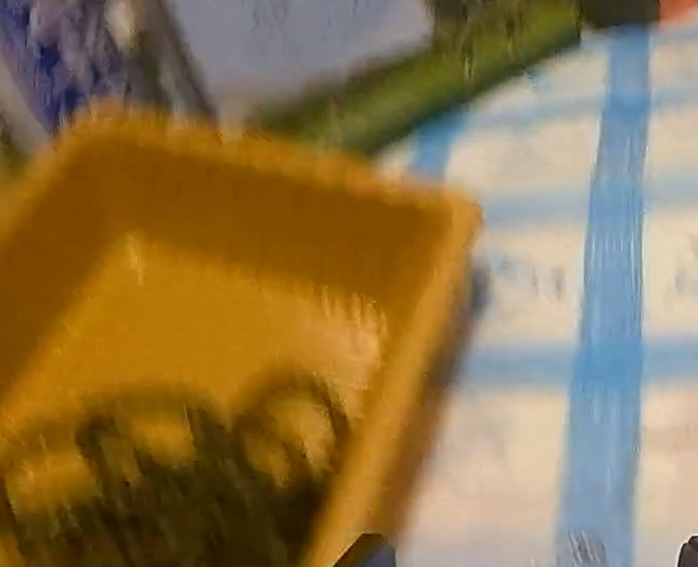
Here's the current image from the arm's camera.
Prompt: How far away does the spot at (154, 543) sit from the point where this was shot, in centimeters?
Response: Around 27 centimeters

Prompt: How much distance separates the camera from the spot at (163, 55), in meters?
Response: Around 0.48 meters

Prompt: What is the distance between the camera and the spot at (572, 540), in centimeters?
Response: Around 26 centimeters

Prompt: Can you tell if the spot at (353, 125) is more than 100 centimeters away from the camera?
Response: No

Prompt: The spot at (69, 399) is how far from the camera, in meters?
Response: Around 0.36 meters

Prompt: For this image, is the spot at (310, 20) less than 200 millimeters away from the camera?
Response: No

